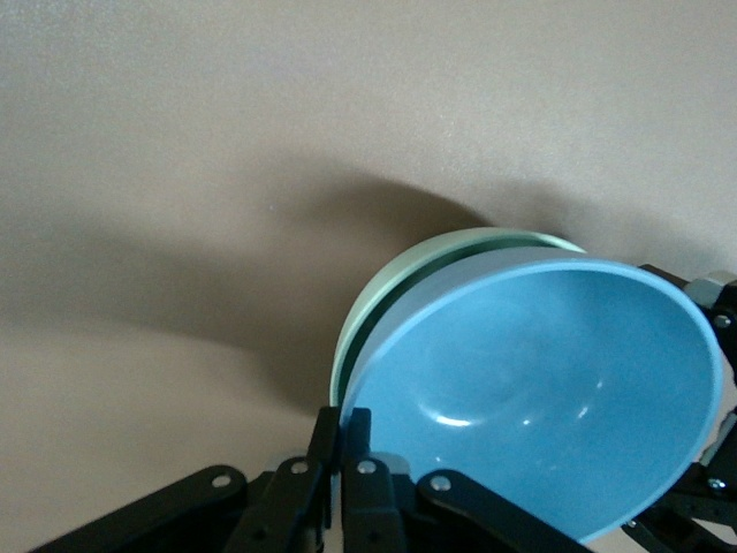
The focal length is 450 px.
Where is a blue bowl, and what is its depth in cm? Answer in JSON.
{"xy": [548, 373], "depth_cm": 19.4}
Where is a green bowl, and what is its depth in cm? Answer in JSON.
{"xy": [416, 264], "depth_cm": 16.3}
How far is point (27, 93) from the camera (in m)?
0.17
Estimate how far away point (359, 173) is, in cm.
19.9
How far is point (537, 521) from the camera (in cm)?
9.8
